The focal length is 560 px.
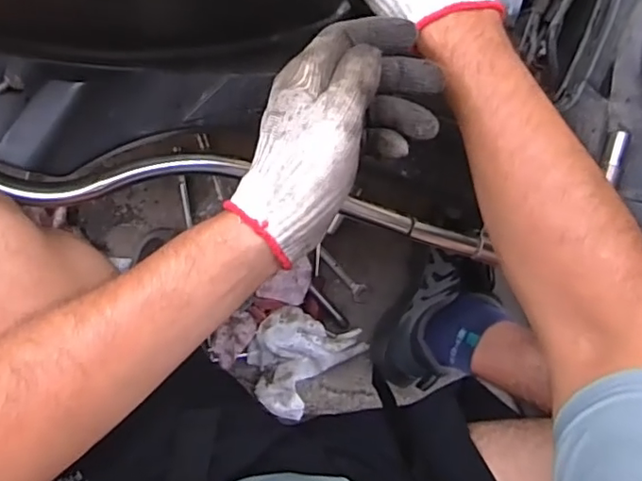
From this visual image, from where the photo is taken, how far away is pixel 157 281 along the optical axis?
30.6 centimetres

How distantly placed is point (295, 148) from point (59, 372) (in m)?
0.17

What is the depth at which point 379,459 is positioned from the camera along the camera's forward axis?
1.798ft

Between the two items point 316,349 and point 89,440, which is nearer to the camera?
point 89,440

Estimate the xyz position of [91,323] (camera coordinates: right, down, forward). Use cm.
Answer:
(-12.6, 4.5, 30.3)

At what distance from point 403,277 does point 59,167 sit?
1.860 feet

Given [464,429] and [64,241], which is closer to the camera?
[64,241]

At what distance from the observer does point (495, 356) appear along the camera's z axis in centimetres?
64.6

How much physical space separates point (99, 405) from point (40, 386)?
3.5cm

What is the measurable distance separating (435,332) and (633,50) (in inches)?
14.81

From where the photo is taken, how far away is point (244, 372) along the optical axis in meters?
0.81

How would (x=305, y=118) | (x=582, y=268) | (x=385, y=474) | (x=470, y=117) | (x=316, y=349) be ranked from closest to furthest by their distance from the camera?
(x=305, y=118) → (x=582, y=268) → (x=470, y=117) → (x=385, y=474) → (x=316, y=349)

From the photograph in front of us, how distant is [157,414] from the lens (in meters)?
0.42

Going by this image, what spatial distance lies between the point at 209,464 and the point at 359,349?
1.355 ft

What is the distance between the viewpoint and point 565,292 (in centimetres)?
35.1

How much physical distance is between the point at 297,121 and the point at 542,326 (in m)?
0.21

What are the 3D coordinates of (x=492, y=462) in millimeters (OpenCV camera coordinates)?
(152, 198, 509)

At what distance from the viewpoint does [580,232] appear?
34.1cm

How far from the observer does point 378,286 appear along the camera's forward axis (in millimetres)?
845

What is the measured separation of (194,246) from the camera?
30.8cm

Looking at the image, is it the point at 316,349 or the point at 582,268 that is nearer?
the point at 582,268

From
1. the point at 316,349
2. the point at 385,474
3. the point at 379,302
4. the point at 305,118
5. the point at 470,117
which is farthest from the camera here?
the point at 379,302

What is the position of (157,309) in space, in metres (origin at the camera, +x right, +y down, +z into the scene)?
(-0.090, 0.038, 0.307)
